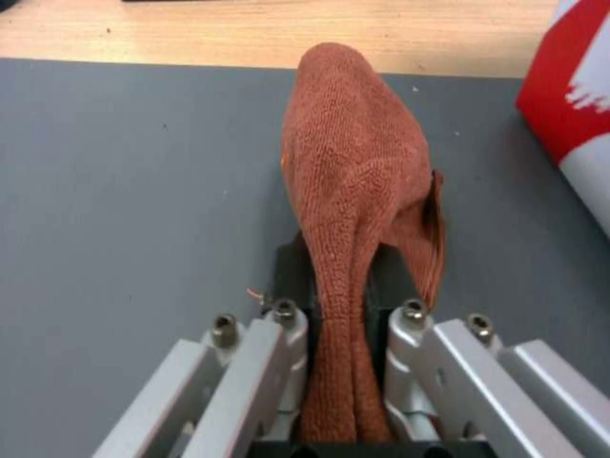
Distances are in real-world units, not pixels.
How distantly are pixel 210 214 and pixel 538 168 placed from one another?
0.25 metres

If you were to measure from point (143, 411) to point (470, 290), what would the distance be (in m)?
0.18

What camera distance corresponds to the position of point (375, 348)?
98mm

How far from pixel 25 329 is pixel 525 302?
298 millimetres

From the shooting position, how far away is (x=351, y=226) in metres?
0.11

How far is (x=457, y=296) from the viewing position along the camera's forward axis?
0.597 ft

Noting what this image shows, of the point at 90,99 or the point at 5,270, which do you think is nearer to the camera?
the point at 5,270

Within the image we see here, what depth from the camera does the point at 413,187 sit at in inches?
5.54

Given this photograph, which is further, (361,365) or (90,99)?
(90,99)

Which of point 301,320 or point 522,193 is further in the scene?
point 522,193

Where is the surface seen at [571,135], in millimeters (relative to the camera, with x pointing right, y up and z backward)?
(176, 49, -203)

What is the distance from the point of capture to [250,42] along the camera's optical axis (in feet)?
1.25

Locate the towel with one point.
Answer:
[356,165]

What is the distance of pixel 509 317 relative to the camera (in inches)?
6.87

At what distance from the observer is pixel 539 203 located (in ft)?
0.71

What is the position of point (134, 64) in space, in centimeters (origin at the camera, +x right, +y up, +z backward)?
(-20.5, 15.0, -36.3)

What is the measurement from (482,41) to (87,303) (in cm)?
42.6

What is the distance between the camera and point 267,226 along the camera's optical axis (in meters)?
0.22
